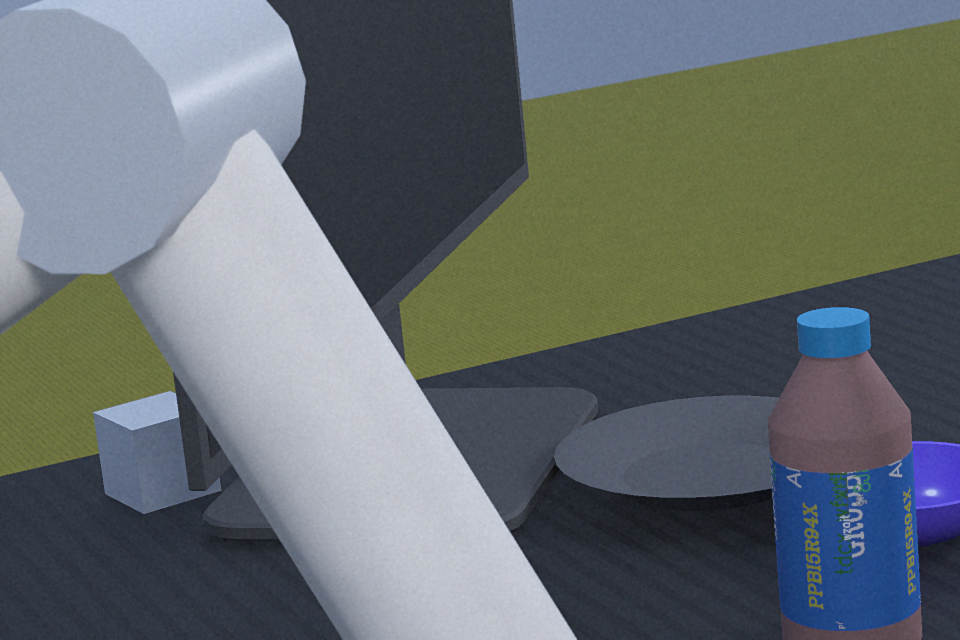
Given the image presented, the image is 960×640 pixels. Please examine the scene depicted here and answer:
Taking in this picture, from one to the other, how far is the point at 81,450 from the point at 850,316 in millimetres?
2964

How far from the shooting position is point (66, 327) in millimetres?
4617

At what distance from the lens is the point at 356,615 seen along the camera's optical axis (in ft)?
2.27

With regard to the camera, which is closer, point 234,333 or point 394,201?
point 234,333

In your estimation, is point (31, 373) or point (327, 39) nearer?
point (327, 39)

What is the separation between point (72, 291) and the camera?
4873mm

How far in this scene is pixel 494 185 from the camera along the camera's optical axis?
1.51 m

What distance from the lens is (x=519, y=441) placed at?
1.35 metres

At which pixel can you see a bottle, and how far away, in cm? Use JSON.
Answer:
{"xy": [843, 490], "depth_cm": 103.2}

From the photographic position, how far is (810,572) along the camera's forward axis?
3.439 ft

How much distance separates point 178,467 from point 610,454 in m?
0.23

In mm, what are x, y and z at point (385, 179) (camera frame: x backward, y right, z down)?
(-1304, -49, -73)

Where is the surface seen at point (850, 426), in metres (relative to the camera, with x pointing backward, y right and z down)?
(-1.027, 0.152, 0.044)

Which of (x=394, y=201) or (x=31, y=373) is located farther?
(x=31, y=373)

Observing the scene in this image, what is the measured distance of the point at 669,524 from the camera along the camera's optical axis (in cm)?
123.2

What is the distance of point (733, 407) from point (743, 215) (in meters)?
3.62

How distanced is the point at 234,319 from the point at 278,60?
8.1 centimetres

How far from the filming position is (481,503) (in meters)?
0.70
